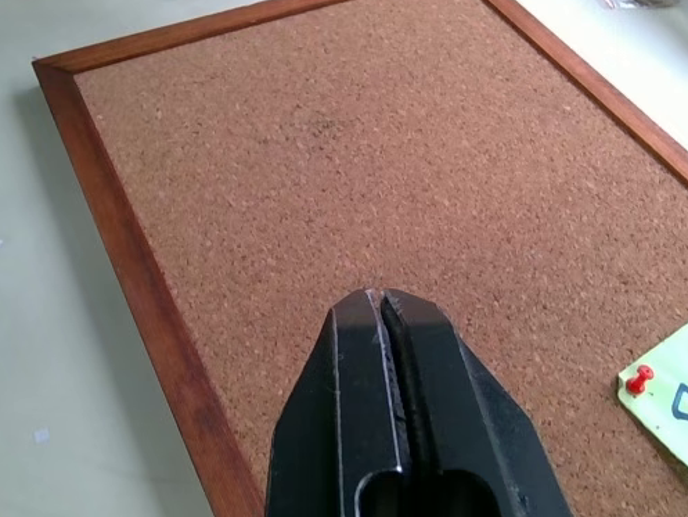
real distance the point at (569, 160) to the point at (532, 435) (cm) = 25.0
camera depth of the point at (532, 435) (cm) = 6.5
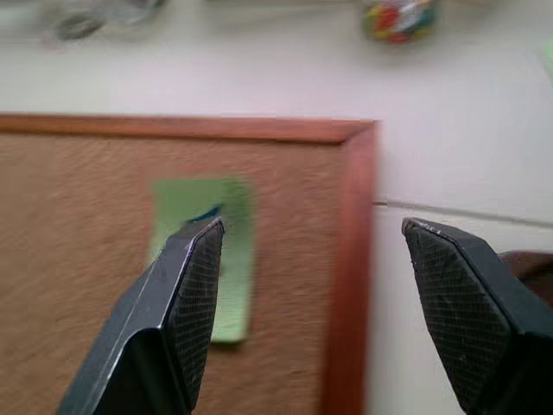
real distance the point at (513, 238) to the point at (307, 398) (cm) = 11.8
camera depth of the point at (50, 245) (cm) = 18.4
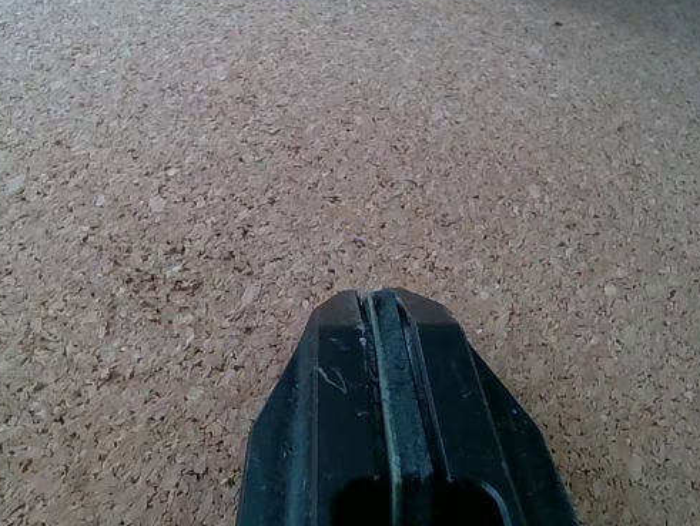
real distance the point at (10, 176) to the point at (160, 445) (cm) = 7.5
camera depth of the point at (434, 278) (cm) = 11.4
